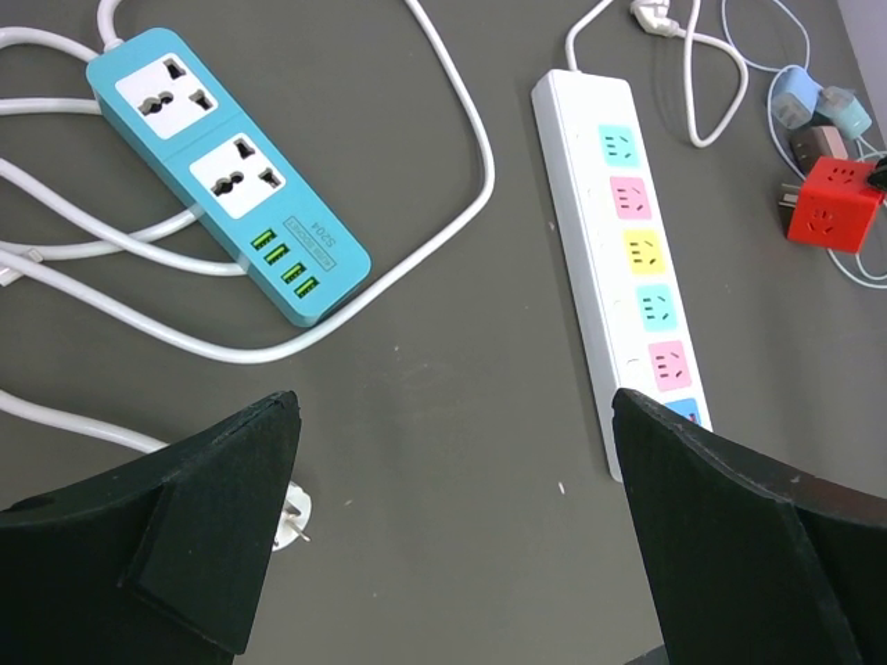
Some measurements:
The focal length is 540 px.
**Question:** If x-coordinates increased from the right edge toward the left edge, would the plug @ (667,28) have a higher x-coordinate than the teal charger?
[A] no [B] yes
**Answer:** A

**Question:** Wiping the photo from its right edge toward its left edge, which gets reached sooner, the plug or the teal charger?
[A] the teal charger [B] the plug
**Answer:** B

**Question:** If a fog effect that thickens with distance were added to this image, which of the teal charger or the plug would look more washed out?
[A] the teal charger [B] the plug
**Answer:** B

